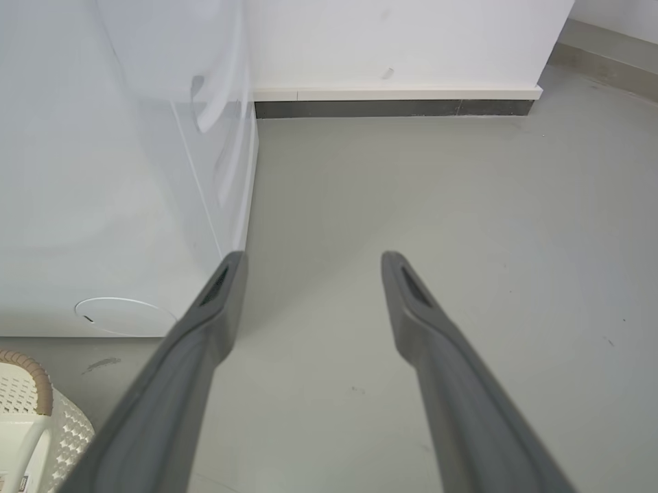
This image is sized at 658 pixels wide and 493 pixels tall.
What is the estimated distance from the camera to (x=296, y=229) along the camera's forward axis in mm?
615

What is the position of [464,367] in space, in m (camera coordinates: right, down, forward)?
(0.028, 0.025, 0.073)

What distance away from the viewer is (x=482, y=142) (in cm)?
79.4

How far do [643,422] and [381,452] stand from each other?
0.333 m

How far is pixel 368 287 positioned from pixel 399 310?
0.454 meters

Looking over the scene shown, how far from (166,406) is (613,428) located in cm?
55.4

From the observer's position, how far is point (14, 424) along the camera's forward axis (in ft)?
1.229

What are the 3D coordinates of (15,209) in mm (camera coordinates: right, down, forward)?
(-243, -29, 243)

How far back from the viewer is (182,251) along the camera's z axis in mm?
300

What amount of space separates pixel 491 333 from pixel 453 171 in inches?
14.55

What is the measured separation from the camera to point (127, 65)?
179 mm

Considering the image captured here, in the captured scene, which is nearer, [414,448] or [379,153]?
[414,448]

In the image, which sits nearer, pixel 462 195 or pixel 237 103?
pixel 237 103

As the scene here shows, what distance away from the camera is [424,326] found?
0.274 ft

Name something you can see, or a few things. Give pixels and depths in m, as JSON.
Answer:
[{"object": "white wall", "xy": [407, 40], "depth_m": 0.720}]

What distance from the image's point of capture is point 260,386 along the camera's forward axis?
43.9 centimetres

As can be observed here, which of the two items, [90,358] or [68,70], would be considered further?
[90,358]

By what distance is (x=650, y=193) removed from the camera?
2.302 ft
